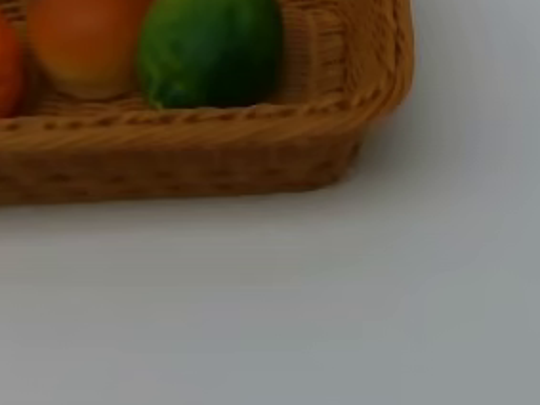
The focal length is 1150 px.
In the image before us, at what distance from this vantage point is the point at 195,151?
20.44 inches

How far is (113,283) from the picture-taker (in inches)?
20.65

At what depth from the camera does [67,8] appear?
57.8 centimetres

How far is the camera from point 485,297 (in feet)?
1.60

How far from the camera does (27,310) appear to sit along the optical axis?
0.52 metres

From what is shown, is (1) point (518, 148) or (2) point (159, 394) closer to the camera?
(2) point (159, 394)

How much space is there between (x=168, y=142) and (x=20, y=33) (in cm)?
18.4

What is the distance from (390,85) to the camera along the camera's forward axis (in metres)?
0.50

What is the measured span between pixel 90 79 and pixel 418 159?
166 millimetres

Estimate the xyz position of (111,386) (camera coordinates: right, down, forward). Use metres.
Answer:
(-0.066, 0.077, 0.481)

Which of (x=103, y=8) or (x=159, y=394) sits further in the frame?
(x=103, y=8)

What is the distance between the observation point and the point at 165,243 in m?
0.54

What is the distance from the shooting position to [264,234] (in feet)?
1.76

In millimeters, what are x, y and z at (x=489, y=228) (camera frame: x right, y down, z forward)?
(100, 11, 519)

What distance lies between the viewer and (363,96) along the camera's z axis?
19.71 inches

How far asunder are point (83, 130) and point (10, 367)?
10.5 cm

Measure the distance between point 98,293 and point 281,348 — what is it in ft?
0.30

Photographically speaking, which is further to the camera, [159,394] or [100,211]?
[100,211]

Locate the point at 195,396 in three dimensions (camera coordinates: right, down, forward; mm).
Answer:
(-31, 79, 471)

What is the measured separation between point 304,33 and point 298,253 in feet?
0.51

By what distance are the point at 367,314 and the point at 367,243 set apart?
43 mm
